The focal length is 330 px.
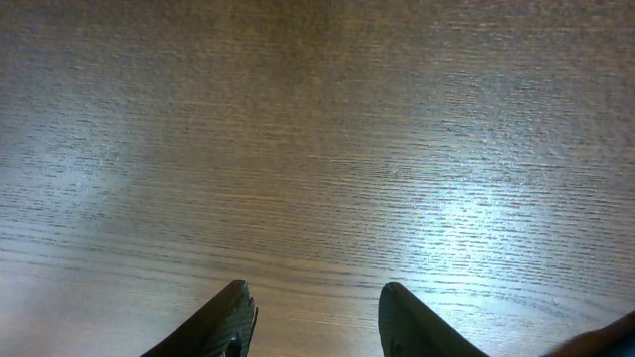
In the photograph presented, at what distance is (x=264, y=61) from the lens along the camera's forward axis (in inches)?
5.06

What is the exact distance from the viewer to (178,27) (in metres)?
0.125

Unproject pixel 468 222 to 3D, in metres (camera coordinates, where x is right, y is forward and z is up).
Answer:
(0.073, 0.159, -0.021)

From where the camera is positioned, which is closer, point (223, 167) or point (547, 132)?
point (547, 132)

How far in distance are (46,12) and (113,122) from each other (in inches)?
1.86

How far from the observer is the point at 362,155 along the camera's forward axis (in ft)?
0.477

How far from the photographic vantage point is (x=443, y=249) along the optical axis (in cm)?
16.9

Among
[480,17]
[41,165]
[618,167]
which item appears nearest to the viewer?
[480,17]

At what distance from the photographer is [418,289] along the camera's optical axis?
0.611ft

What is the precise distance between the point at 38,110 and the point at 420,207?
187mm

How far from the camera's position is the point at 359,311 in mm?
202

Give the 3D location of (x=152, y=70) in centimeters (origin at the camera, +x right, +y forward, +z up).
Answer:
(-6.9, 13.5, 4.5)

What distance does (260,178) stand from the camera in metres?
0.158

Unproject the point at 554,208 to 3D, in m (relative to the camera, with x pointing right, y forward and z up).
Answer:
(0.109, 0.149, -0.014)

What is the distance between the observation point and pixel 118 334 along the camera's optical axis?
0.248 meters

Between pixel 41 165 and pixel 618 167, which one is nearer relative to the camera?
pixel 618 167

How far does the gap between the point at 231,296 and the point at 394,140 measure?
92mm

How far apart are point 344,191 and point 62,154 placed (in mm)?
144

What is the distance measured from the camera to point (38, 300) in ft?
0.771

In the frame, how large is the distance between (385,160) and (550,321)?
5.74 inches

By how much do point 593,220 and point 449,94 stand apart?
0.312 ft

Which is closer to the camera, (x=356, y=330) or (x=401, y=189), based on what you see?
(x=401, y=189)

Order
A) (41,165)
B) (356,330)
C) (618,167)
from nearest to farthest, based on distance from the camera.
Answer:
(618,167), (41,165), (356,330)
